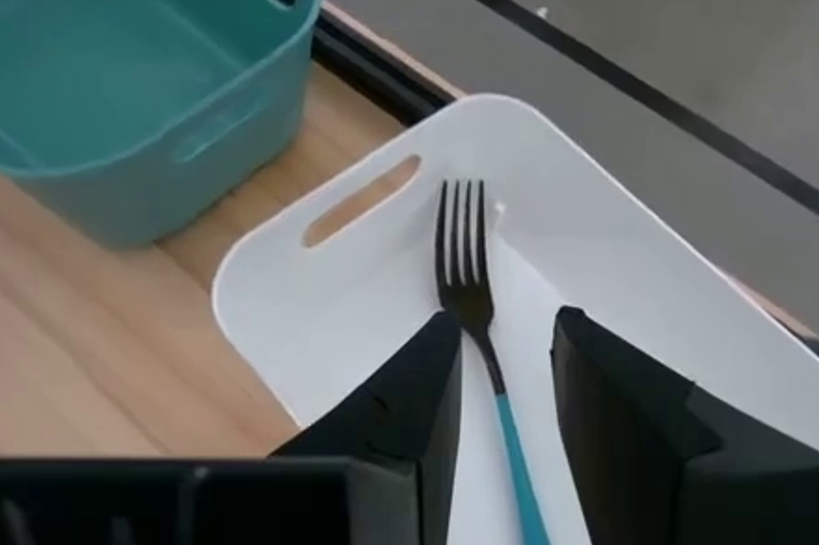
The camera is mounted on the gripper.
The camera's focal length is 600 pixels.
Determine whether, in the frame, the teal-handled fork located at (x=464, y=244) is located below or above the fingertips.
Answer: Above.
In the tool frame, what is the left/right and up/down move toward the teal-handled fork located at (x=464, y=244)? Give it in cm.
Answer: 0.6 cm to the left, 4.7 cm down.
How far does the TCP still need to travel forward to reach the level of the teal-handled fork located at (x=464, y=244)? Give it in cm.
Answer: 15.7 cm.
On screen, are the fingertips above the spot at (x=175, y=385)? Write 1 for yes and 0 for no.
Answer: 1.
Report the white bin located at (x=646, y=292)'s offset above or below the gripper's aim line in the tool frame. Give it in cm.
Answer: 5.1 cm down.
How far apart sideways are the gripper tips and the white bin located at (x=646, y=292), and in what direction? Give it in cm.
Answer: 6.5 cm to the right.
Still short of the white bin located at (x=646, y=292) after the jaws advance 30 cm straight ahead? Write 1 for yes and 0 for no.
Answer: 0
